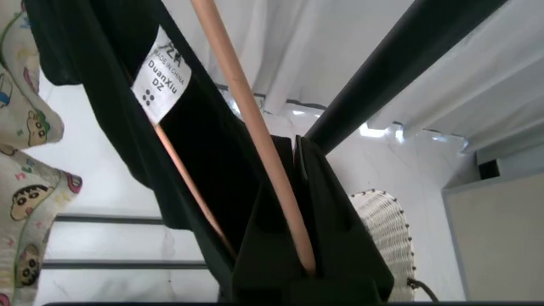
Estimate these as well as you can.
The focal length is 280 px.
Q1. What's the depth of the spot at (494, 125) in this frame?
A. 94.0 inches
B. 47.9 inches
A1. B

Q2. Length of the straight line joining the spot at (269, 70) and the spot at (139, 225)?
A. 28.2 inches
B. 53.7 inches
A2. A

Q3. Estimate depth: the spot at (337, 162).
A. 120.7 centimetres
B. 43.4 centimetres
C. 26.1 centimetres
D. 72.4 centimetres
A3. A

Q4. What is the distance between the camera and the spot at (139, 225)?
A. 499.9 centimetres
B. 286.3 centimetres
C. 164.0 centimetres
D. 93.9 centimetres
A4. D

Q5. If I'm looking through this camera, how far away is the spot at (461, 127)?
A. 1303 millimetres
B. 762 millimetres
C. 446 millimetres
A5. A

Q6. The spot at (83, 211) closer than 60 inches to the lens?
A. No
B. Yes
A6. B

